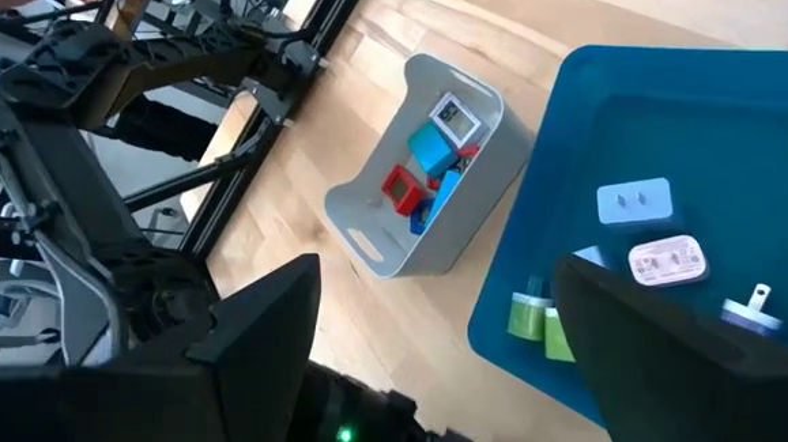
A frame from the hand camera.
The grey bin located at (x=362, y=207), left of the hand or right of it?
Left
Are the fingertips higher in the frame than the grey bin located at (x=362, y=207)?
No
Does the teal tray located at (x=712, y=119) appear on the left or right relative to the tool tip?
Right
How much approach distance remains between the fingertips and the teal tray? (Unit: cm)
22.9 cm
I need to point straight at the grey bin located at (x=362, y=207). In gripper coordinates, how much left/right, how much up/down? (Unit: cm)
Left: 5.4 cm, then down: 13.2 cm
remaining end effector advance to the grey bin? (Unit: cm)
36.9 cm
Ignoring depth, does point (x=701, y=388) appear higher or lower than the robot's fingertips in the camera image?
Lower
